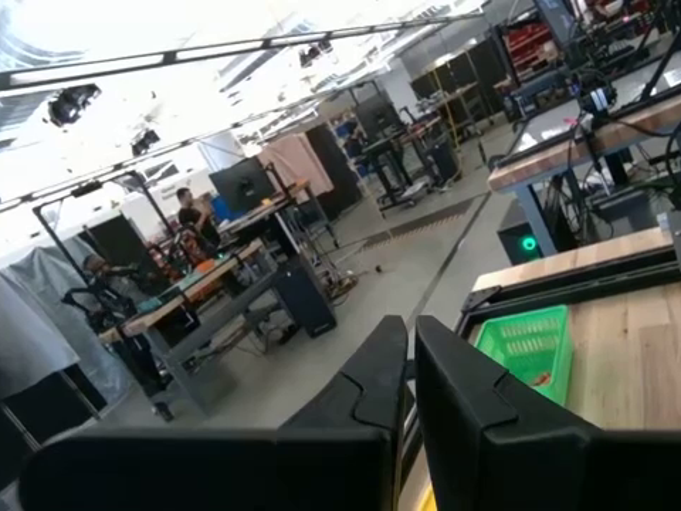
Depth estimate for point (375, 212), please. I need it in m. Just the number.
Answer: 6.344
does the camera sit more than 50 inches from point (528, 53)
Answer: yes
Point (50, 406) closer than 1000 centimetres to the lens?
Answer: yes
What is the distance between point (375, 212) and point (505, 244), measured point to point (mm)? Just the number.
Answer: 4302
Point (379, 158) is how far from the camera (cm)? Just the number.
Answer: 583.4
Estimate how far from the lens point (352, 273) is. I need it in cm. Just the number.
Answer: 468.1
